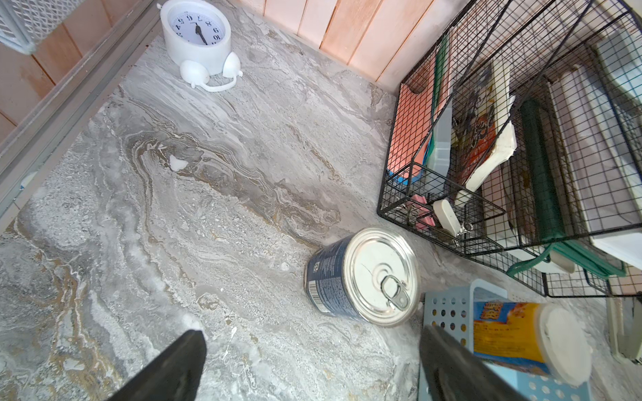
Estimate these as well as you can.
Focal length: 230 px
I'd like the distance from the camera to pixel (443, 212). I need it in inches. Roughly 14.5 inches.
I'd like the distance from the camera to pixel (542, 293). I need it in inches. Roughly 17.9 inches.
I'd like the distance from the camera to pixel (304, 374). I need it in inches. Roughly 10.1 inches.
I'd like the distance from the camera to pixel (335, 361). I need it in inches. Roughly 10.8 inches.
I'd like the distance from the camera to pixel (535, 95). I need it in inches. Roughly 16.6 inches.
I'd like the distance from the camera to pixel (263, 310). I need it in inches. Roughly 10.3 inches.
How far does pixel (67, 51) lie from the point of view of this shot, in inches? Roughly 11.1 inches.
